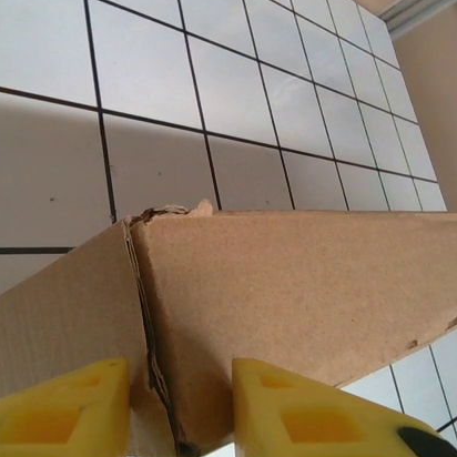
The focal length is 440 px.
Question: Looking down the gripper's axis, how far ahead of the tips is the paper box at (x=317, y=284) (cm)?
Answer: Still 3.9 cm.

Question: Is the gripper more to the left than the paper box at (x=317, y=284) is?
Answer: Yes.

